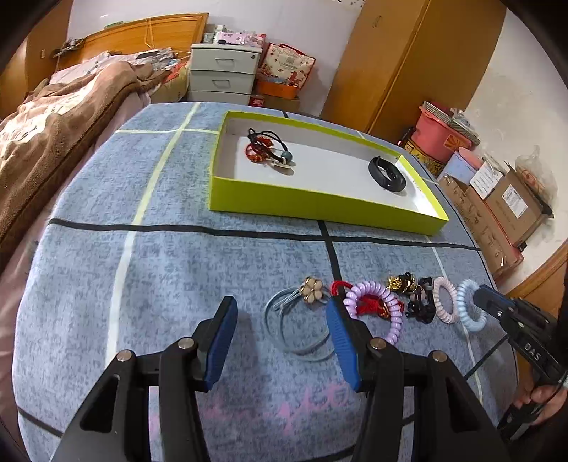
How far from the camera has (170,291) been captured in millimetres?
122

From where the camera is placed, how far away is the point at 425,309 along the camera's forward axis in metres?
0.153

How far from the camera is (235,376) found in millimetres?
104

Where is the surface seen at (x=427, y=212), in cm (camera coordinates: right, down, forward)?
(20.5, -4.5, 25.2)

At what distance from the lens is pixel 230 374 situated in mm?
104

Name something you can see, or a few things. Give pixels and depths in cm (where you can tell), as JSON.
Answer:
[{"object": "lime-green tray", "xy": [312, 208], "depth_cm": 17.6}, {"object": "flower hair tie", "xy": [312, 289]}, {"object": "pink coil", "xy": [445, 300], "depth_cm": 17.8}, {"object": "black band", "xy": [386, 175]}, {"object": "purple coil", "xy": [377, 306], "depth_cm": 14.4}, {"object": "wooden wardrobe", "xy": [408, 60]}]

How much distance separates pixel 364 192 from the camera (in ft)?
0.796

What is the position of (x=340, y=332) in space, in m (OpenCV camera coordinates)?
(0.027, 0.040, 0.092)

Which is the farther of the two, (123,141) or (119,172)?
(123,141)

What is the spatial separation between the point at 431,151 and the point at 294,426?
1.202m

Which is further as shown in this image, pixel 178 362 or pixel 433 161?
pixel 433 161

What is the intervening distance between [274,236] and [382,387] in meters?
0.133

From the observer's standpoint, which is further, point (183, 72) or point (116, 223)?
point (183, 72)

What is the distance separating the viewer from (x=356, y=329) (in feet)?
0.281

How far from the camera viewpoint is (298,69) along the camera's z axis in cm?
115.6

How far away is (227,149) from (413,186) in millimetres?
267

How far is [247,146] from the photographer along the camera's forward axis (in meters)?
0.231

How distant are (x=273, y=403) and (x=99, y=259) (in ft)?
0.482
